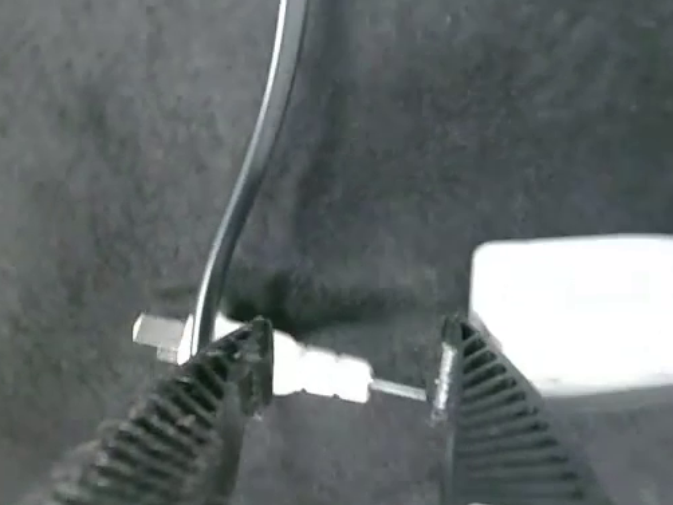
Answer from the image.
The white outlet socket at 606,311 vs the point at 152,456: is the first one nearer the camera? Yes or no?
no
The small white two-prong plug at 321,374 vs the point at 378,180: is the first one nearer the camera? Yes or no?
no
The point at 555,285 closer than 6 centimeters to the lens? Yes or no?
no
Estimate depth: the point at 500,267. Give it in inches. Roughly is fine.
5
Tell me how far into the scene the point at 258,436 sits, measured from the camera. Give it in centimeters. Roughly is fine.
16
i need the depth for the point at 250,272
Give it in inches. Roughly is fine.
5
